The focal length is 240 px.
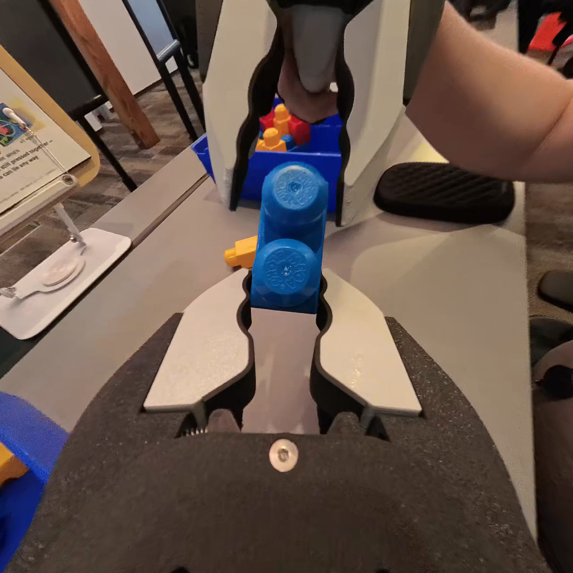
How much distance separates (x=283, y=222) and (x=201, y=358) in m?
0.059

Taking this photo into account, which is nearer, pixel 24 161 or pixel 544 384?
pixel 544 384

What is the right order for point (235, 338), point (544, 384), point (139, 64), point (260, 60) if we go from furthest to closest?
point (139, 64)
point (544, 384)
point (260, 60)
point (235, 338)

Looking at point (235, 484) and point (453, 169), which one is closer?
point (235, 484)

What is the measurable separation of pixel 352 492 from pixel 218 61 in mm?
158

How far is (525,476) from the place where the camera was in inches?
7.31

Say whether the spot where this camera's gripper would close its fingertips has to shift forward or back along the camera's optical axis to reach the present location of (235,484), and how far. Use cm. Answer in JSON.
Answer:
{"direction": "back", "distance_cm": 9.9}

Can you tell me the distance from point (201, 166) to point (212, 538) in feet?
2.237

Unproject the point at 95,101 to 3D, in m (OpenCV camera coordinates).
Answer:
(-0.614, -0.596, 0.773)

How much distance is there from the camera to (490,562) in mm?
38

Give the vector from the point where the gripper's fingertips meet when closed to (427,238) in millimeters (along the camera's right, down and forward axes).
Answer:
(199, -59, 193)

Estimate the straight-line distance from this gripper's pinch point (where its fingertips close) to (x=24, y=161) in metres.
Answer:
0.412

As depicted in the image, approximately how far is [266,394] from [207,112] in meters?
0.244

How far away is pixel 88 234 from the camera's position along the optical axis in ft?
1.644

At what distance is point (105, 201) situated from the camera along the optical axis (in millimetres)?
2136

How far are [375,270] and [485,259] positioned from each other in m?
0.133

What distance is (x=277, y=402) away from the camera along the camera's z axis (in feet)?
0.817

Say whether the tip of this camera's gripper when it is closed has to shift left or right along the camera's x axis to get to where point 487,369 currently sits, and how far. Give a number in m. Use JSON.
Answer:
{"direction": "right", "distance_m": 0.195}

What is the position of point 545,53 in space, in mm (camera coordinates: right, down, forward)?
(2374, -2141, 2207)

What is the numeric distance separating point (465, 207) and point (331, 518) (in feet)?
1.327

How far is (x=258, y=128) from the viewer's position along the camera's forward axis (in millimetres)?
124

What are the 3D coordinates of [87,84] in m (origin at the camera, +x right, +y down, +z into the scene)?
(-0.619, -0.627, 0.748)

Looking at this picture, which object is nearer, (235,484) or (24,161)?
(235,484)

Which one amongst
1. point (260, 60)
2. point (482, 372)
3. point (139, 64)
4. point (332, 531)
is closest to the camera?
point (332, 531)

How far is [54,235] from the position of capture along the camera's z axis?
1.979 meters

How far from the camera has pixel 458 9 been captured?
0.985 m

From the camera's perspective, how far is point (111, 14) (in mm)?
3479
